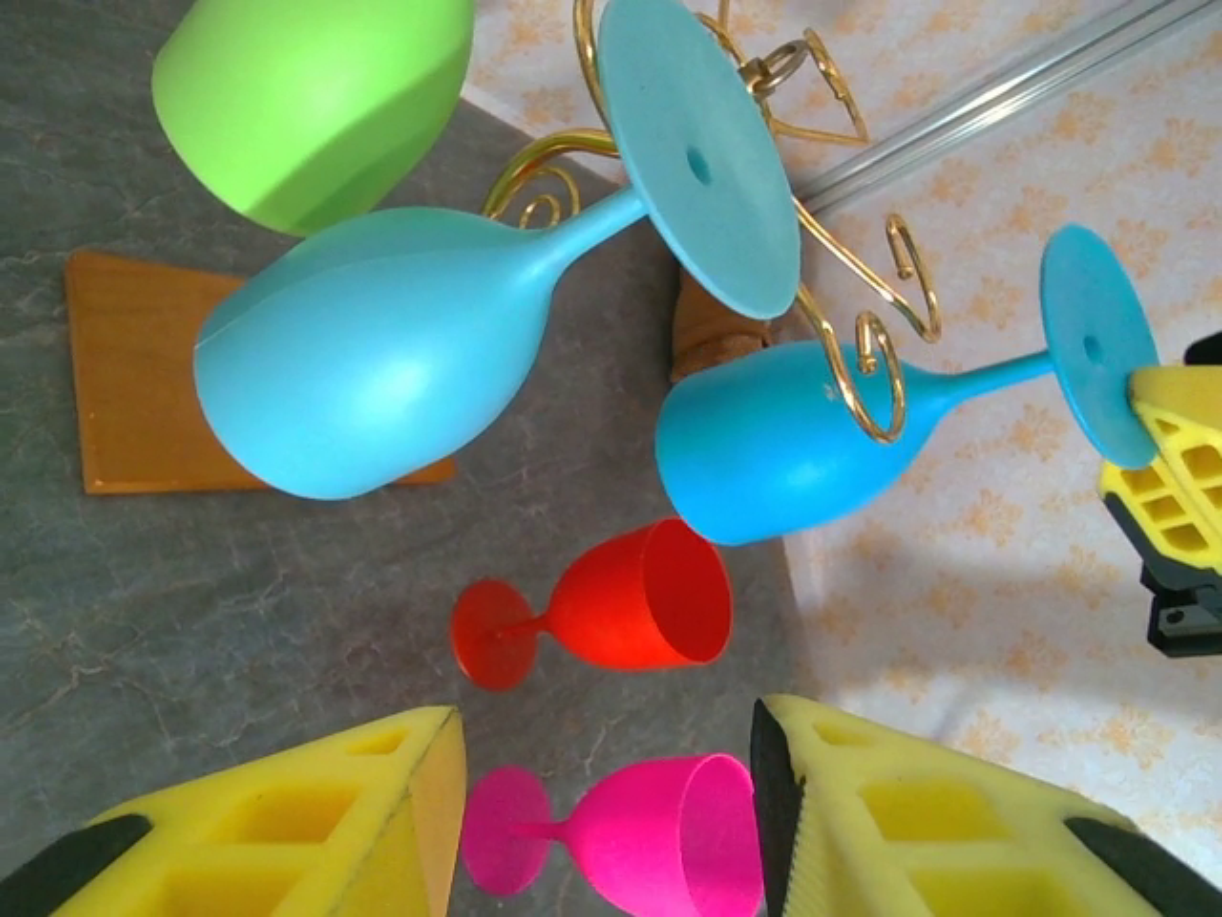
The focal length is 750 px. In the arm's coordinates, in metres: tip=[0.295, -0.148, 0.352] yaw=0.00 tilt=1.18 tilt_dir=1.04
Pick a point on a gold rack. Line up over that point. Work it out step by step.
Gold rack: at (770, 71)
Where the gripper would land: left of the picture
Gap right in the picture ≈ 0.083 m
Gap up in the picture ≈ 0.214 m
Picture right, in the arm's axes = (cos(yaw), sin(yaw)) = (cos(0.00), sin(0.00)) = (1.000, 0.000)
Picture up, in the arm's axes = (-sin(yaw), cos(yaw)) = (0.000, 1.000)
Move = gap right × picture right + gap up × picture up = 0.083 × (1.000, 0.000) + 0.214 × (0.000, 1.000) = (0.083, 0.214) m
Target = tip + move = (0.295, -0.148) + (0.083, 0.214) = (0.378, 0.066) m
Distance to move = √(0.083² + 0.214²) = 0.230 m
Lined up to begin with (within 0.02 m)? 0.230 ≥ 0.02, so no
